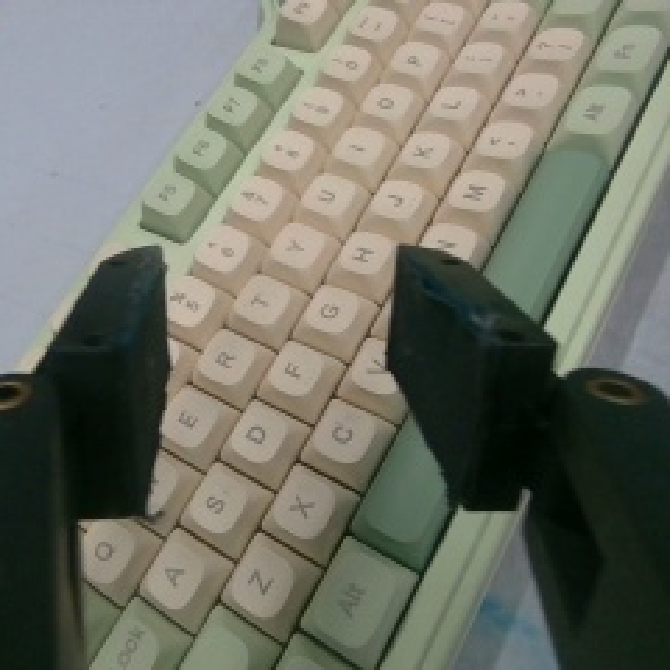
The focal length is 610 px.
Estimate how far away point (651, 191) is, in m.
0.158
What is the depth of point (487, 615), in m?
0.142
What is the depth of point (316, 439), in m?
0.145
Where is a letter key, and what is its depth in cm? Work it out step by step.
Position in the image: (314, 378)
Opposite edges: (285, 411), (314, 351)
Apparent size = √((314 − 285)² + (411 − 351)²) = 67 px
Real size ≈ 1.7 cm
Distance = focal length × real size / apparent size = 610 × 1.7 / 67 = 15.5 cm
